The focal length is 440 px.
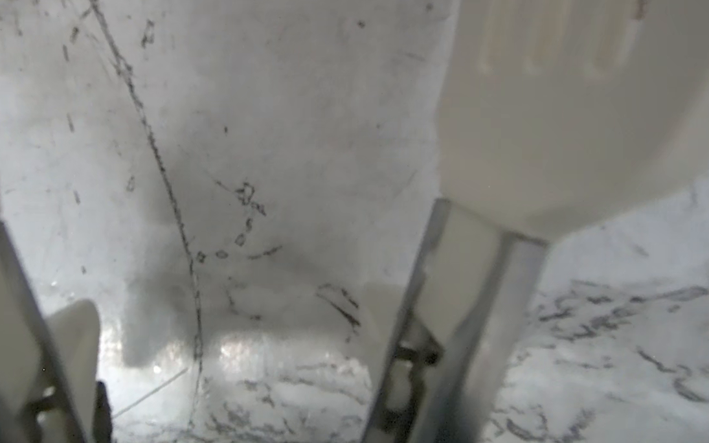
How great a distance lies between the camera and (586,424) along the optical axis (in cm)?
13.4

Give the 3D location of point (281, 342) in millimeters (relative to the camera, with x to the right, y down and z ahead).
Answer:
(-18, 26, 107)

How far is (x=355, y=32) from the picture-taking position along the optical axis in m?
0.086

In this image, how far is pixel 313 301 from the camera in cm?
10.5

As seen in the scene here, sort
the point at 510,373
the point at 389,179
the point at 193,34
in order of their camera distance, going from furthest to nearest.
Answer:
the point at 510,373
the point at 389,179
the point at 193,34

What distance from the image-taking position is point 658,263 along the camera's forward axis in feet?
0.397

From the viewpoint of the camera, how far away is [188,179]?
0.088 meters

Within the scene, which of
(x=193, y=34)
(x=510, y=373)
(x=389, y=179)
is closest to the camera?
(x=193, y=34)

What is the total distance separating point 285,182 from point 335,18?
0.033 meters

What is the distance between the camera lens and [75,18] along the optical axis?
7.2 cm

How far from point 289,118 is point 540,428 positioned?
0.326 ft

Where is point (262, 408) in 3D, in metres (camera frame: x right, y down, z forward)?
(-0.024, 0.043, 0.112)

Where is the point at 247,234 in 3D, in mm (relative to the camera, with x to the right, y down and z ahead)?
(-24, 2, 95)

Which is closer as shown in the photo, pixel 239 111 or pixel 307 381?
pixel 239 111

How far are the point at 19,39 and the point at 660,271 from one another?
0.490 ft

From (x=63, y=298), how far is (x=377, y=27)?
0.089 meters

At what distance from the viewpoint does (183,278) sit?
9.6 cm

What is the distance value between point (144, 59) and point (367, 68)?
46 mm

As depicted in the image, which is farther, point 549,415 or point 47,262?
point 549,415

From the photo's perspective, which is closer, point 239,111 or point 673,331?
point 239,111

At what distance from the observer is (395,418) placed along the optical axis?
74 millimetres

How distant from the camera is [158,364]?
102mm

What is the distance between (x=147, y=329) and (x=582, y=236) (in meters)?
0.102
